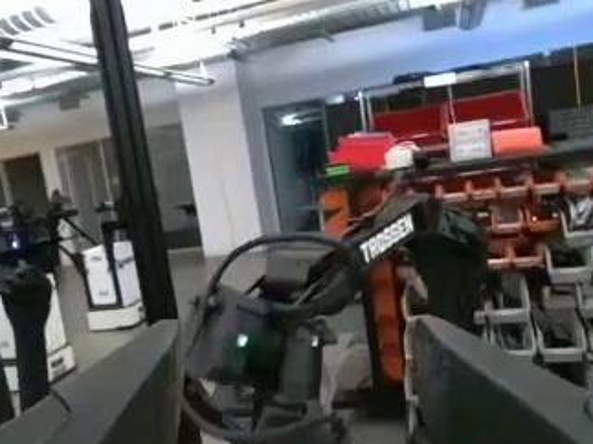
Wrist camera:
Relative to the camera, point (287, 197) is deeper than point (50, 17) by 1.31 m.
In this photo, of point (109, 15) and point (358, 55), the more distant one is point (358, 55).
From where the picture was taken, point (79, 248) is about 4.91 m away.
Point (33, 180) is at a depth of 4.88 m.
From point (109, 15) to point (79, 248) it is 4.53 m.
Relative to the camera, point (355, 44) sits at a depth of 5.28 m.
distance from point (287, 197) to point (358, 55) is roughly 1.39 m
